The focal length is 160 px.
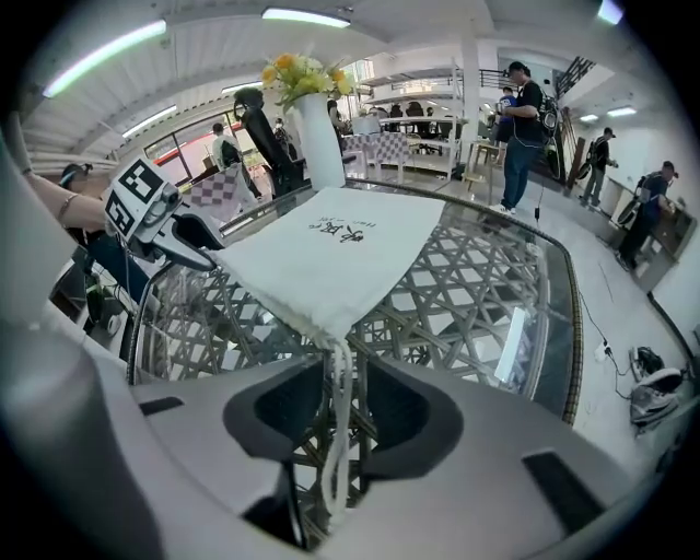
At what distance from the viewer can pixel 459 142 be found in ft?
6.513

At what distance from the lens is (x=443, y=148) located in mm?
2616

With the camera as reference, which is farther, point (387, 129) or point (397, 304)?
point (387, 129)

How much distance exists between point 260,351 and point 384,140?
234.0 cm

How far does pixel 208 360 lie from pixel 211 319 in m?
0.056

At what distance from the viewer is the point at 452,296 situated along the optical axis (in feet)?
0.501

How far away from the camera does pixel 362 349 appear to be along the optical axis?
0.444 ft

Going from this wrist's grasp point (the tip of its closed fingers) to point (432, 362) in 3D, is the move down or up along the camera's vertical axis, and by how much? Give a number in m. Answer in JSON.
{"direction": "down", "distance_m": 0.022}

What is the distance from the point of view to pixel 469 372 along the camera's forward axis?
10.4cm

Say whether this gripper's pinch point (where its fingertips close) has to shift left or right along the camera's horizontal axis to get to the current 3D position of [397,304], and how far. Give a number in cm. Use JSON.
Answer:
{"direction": "right", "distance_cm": 5.5}

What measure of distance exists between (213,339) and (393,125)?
185.95 inches

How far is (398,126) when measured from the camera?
306.5 centimetres

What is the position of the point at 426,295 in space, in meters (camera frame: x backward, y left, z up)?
(-0.158, -0.080, -0.020)

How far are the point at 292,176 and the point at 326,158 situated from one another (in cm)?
70.1

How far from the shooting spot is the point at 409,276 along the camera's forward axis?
0.175 metres

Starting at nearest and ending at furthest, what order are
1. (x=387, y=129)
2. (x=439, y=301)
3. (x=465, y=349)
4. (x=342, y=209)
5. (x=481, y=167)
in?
(x=465, y=349) → (x=439, y=301) → (x=342, y=209) → (x=481, y=167) → (x=387, y=129)

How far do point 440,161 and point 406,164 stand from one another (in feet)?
2.183

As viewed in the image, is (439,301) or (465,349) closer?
(465,349)

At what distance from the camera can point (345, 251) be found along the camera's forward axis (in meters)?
0.202

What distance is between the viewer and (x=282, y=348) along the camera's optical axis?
0.144 metres

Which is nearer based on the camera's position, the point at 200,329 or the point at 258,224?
the point at 200,329

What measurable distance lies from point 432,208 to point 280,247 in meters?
0.257

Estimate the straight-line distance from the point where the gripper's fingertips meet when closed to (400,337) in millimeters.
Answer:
60

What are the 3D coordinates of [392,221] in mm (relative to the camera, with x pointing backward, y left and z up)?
(-233, -66, 81)

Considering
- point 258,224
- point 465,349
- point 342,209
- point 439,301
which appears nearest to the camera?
point 465,349

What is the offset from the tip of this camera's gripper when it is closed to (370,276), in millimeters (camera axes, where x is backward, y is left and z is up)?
(-61, -30, 53)

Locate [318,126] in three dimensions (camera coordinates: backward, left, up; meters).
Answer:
(-0.297, 0.066, 0.343)
